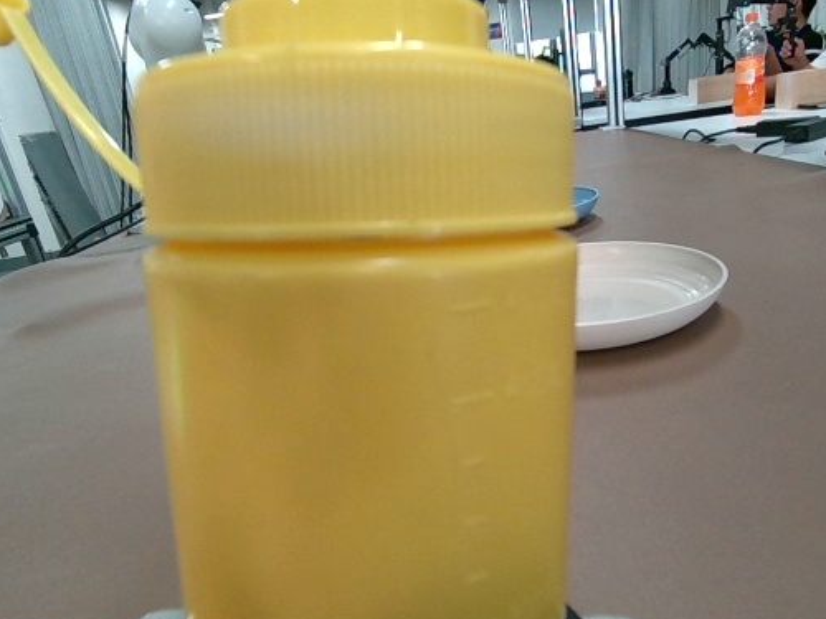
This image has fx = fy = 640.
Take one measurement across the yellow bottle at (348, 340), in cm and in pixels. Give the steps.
Actual size: about 5.3 cm
Opposite edges: (156, 344), (572, 337)
Size in pixels = sqrt((572 - 156)^2 + (344 - 337)^2) = 416 px
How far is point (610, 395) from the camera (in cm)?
34.3
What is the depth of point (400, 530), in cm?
7.6
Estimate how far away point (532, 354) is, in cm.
8.0
